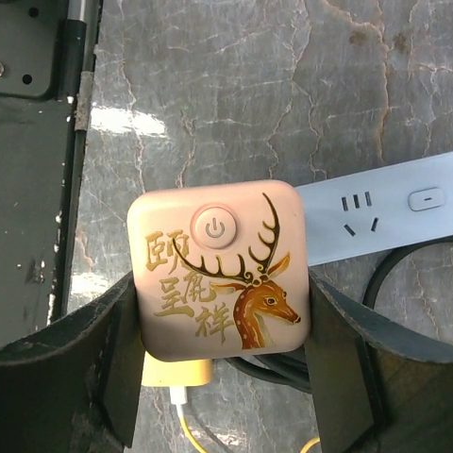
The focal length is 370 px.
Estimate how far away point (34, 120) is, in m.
0.23
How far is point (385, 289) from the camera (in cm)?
22.7
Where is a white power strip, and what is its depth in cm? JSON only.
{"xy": [428, 198], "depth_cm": 19.4}
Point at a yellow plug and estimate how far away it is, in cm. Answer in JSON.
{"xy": [190, 373], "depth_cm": 20.7}
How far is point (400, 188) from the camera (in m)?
0.20
